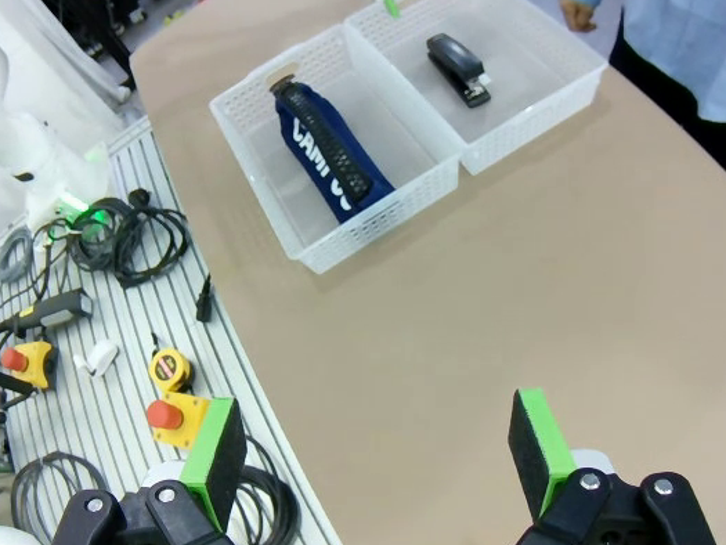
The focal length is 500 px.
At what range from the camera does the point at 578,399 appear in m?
0.449

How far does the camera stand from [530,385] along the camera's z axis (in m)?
0.467

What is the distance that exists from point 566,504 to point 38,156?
0.961m

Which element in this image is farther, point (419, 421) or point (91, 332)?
point (91, 332)

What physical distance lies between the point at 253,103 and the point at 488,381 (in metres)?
0.474

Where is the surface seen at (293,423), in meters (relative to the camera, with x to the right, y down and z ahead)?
(-0.074, 0.161, 0.515)

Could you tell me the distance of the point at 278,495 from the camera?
60.0 cm

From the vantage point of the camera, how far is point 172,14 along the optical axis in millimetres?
2509

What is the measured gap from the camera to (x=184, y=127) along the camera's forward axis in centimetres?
73.9

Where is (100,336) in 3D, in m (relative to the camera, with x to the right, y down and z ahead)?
(-0.460, 0.114, 0.795)

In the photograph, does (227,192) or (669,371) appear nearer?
(669,371)

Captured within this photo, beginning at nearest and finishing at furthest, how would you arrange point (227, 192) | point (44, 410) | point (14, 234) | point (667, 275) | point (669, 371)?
1. point (669, 371)
2. point (667, 275)
3. point (227, 192)
4. point (44, 410)
5. point (14, 234)

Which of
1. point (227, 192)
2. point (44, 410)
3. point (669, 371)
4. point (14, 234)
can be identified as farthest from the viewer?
point (14, 234)

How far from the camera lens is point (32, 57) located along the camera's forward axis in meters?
1.474

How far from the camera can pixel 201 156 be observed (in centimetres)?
70.1

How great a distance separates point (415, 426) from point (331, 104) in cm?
43.9

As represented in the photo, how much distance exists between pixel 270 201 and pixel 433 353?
0.819ft

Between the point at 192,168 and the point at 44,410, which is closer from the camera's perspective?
the point at 192,168

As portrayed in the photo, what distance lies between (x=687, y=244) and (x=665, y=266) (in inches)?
1.61

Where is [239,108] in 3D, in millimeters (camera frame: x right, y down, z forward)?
(-171, -226, 656)

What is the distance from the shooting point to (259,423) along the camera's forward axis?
0.674 meters

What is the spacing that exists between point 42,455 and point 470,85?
0.924 metres

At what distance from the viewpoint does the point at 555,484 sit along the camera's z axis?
0.100 meters
